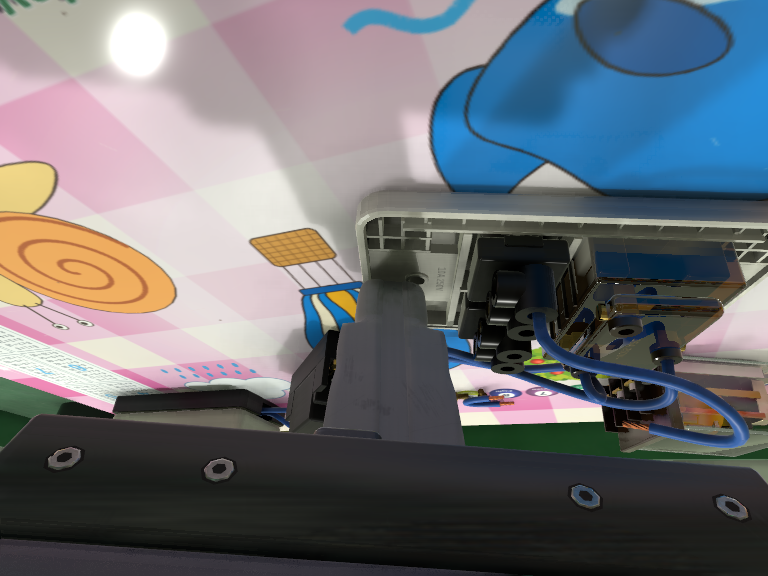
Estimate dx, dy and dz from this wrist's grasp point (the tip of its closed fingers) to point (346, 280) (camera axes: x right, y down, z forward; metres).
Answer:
(-0.015, -0.009, 0.012)

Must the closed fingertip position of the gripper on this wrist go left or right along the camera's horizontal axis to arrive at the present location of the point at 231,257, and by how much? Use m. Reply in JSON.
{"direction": "left", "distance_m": 0.053}

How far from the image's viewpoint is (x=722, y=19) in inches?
3.41

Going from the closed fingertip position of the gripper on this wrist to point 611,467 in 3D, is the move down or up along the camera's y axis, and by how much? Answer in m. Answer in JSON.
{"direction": "down", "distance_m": 0.020}

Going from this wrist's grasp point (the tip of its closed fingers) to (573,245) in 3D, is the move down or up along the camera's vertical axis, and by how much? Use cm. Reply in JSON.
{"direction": "up", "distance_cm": 1.8}

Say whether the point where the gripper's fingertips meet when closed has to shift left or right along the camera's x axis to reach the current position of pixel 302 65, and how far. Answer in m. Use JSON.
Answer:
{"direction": "left", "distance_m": 0.018}

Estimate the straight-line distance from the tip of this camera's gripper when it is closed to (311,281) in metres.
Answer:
0.03

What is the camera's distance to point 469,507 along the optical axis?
66 mm

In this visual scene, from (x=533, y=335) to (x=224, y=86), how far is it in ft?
0.33

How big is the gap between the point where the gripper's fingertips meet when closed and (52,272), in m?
0.13

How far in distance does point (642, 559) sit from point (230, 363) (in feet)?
0.75

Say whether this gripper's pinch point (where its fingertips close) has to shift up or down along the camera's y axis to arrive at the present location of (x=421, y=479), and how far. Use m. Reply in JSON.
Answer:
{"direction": "down", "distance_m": 0.020}

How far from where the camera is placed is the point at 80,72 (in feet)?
0.34

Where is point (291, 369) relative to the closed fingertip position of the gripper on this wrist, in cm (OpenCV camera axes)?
(-5.1, 3.6, 9.9)

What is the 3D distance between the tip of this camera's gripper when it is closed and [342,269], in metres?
0.02

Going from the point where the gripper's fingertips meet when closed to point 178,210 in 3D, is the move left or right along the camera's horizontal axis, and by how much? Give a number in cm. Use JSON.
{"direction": "left", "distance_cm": 6.2}

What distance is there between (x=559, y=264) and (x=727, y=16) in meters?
0.06

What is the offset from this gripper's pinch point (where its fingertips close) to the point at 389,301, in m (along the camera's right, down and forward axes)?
(0.000, -0.002, -0.018)

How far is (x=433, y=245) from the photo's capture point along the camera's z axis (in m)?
0.15

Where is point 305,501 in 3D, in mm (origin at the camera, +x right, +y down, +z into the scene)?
(-10, 28, 65)
